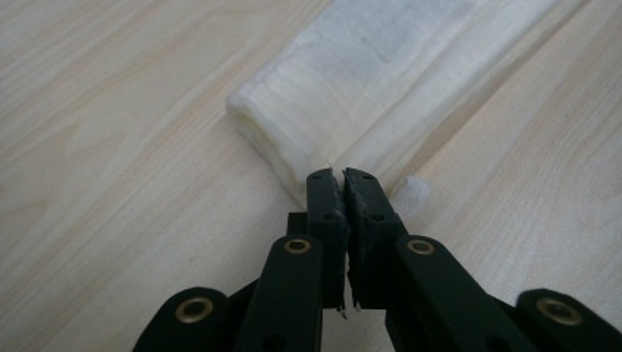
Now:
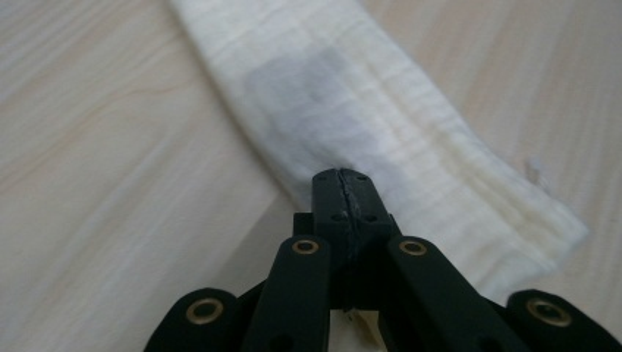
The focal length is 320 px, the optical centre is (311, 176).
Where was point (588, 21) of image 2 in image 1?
out of view
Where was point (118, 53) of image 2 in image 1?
out of view
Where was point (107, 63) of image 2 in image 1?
out of view
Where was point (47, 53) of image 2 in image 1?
out of view
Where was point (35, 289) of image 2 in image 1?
[143, 141]
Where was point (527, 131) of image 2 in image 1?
[580, 66]
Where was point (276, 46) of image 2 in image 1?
out of view
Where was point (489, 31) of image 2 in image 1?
out of view
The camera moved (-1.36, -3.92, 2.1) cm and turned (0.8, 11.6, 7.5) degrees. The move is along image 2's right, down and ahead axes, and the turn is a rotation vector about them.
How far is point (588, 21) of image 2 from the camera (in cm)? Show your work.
Match in image 1: out of view, so can't triangulate
Depth ≈ 16.3 cm
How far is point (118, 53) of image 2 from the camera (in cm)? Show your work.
Match in image 1: out of view, so can't triangulate
Depth ≈ 13.6 cm
